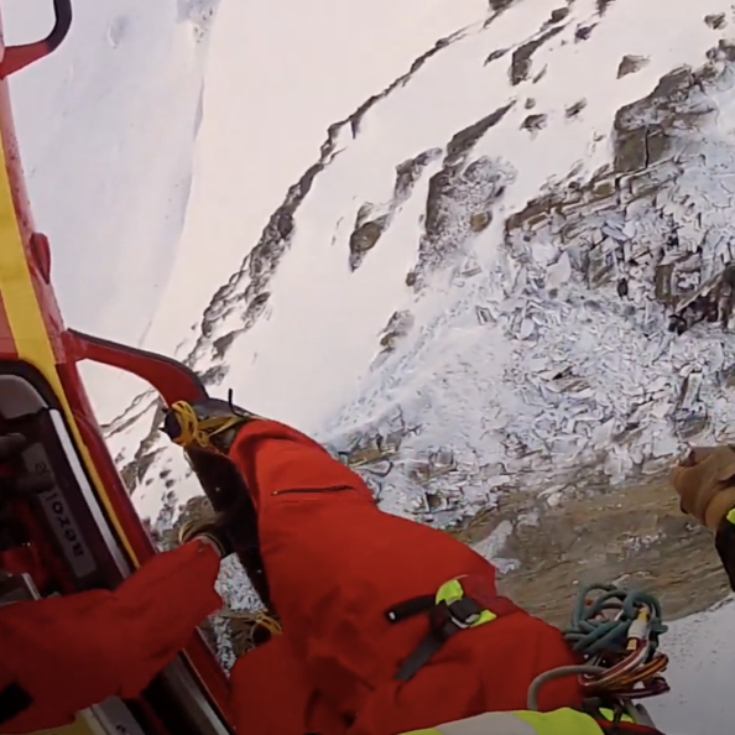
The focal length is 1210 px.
- Camera-to-green rope located at (604, 623) range in centimeters? Round it. Spell it out.
- one hundred seventy-three centimetres
- Tell me the distance between the camera and the tan glove. Use centimeters. Round it. Spell it out.
- one hundred eighty-seven centimetres
